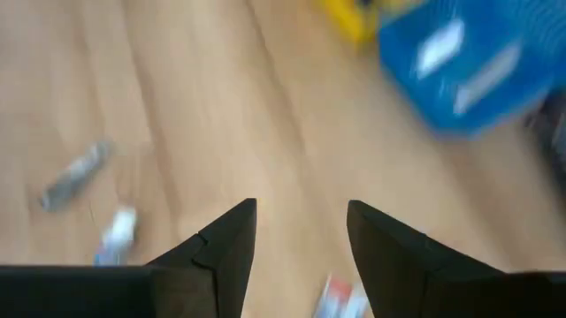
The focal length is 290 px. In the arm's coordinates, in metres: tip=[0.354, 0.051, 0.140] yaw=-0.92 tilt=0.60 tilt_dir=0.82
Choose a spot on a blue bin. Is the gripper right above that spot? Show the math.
Blue bin: pixel (517, 26)
Where the gripper would land: (312, 219)
Gap right in the image ≈ 0.195 m
Gap up in the image ≈ 0.175 m
Image right, in the arm's axes = (cos(yaw), sin(yaw)) = (cos(-0.92), sin(-0.92)) = (0.606, -0.796)
Image up, in the arm's axes = (-sin(yaw), cos(yaw)) = (0.796, 0.606)
Move = gap right · image right + gap up · image up = 0.195 · (0.606, -0.796) + 0.175 · (0.796, 0.606) = (0.257, -0.049) m
New position = tip + move = (0.354, 0.051) + (0.257, -0.049) = (0.611, 0.002) m
Distance to move = √(0.257² + (-0.049)²) = 0.262 m
Lined up (within 0.02 m)? 0.262 ≥ 0.02, so no
